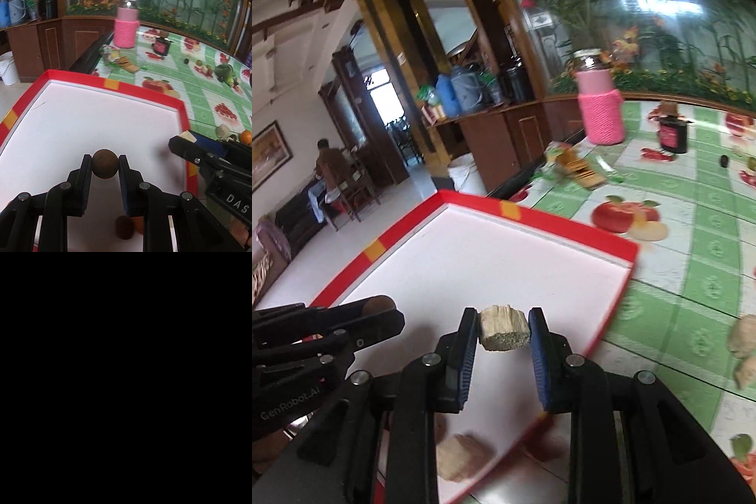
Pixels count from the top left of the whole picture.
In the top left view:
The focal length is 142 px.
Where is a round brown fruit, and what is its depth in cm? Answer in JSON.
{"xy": [105, 166], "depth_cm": 10.7}
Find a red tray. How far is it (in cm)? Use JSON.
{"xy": [19, 113], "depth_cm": 18.7}
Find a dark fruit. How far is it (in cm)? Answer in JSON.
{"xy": [125, 227], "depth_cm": 11.8}
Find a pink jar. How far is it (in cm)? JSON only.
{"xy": [126, 27], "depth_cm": 37.7}
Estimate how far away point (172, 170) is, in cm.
17.1
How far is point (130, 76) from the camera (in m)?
0.32
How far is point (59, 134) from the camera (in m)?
0.19
